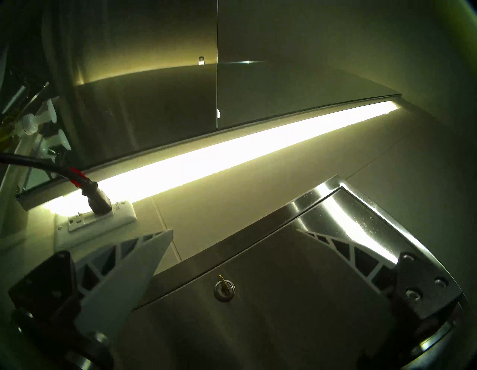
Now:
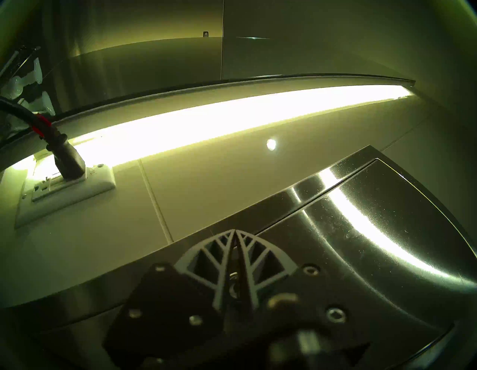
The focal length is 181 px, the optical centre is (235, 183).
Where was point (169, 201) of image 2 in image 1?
[177, 230]
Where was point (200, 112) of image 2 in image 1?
[197, 154]
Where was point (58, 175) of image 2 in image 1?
[89, 211]
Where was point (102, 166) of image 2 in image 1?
[124, 202]
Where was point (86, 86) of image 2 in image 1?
[100, 128]
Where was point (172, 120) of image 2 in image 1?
[176, 162]
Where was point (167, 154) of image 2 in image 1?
[174, 191]
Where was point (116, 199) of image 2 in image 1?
[137, 229]
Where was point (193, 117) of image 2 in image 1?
[192, 158]
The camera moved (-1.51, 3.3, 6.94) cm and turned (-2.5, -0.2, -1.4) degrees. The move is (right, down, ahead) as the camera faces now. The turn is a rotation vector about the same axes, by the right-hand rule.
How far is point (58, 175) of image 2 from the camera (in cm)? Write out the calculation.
Same point in image 1: (89, 211)
Lens distortion: too large to triangulate
Depth by eye ~ 16.8 cm
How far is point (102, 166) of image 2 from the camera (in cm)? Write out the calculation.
Same point in image 1: (124, 202)
Lens distortion: too large to triangulate
Depth by eye ~ 18.6 cm
